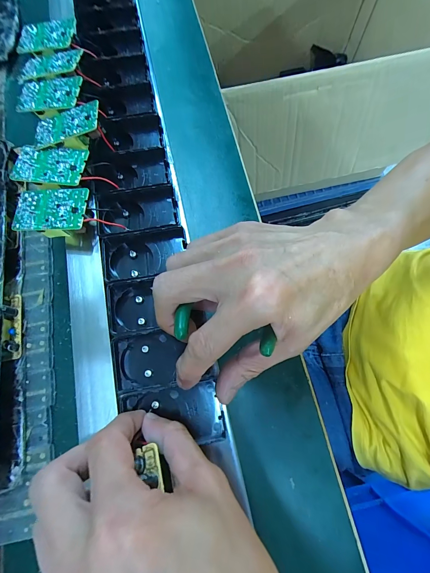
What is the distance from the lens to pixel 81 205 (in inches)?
8.97

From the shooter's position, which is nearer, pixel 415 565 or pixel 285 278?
pixel 285 278

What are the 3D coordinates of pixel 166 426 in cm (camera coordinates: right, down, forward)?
(-3.1, 9.0, 18.0)

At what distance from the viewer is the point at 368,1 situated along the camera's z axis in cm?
70.4

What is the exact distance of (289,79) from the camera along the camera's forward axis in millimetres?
436

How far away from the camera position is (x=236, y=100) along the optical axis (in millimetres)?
443

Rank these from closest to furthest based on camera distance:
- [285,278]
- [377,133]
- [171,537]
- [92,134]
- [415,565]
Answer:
[171,537], [285,278], [92,134], [415,565], [377,133]

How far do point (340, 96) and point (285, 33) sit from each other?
17.69 inches

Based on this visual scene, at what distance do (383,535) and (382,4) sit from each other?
1112 millimetres

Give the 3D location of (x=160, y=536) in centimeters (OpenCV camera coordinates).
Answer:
(-2.2, 10.0, 11.2)

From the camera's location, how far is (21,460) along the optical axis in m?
0.245

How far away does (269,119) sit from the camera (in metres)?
0.483

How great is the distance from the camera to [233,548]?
12.2 cm

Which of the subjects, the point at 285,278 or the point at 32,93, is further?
the point at 32,93

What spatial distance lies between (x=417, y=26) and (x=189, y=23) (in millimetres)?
622

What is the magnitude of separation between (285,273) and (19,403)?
0.874ft

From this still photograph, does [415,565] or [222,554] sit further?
[415,565]

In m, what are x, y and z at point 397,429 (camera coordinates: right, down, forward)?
(0.209, 0.164, 0.322)

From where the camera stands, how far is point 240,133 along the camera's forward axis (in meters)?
0.488

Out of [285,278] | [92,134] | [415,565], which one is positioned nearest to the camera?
[285,278]

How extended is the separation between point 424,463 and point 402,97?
57.3cm

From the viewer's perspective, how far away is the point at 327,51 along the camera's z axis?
80.1 cm

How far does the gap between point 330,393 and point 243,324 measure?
277mm
